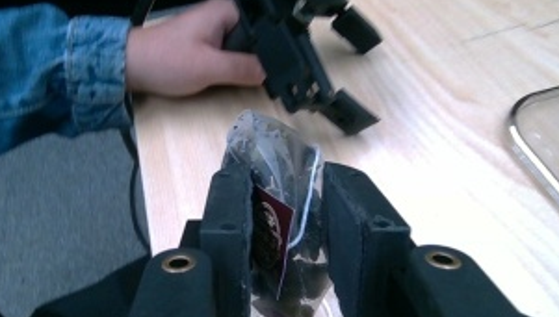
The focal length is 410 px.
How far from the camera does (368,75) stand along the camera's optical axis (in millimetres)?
344

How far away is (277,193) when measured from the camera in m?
0.097

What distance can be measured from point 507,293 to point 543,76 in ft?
0.624

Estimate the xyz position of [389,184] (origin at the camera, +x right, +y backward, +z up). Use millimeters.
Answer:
(73, -276, -18)

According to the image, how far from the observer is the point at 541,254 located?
0.240 metres

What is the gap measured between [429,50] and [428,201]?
0.509 feet

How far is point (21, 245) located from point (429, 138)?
3.367 ft

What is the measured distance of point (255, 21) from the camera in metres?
0.266

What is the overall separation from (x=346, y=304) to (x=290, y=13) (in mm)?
216

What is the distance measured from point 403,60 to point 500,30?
94mm

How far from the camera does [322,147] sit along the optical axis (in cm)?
29.9

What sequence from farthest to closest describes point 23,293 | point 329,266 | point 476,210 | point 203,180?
point 23,293
point 203,180
point 476,210
point 329,266

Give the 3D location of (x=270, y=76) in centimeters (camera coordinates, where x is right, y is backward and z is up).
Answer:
(-0.7, -26.9, 5.4)

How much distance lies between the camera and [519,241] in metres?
0.246

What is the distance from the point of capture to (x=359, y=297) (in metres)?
0.078

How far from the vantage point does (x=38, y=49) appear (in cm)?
27.9

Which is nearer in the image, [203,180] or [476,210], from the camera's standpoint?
[476,210]

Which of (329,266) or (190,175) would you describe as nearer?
(329,266)

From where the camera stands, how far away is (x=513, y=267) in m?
0.236

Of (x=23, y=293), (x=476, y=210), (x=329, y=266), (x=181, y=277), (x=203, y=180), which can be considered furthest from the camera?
(x=23, y=293)

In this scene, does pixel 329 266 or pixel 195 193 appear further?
pixel 195 193

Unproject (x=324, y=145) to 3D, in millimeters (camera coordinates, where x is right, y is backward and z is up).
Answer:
(32, -300, 9)

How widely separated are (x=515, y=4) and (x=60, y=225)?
1030 millimetres
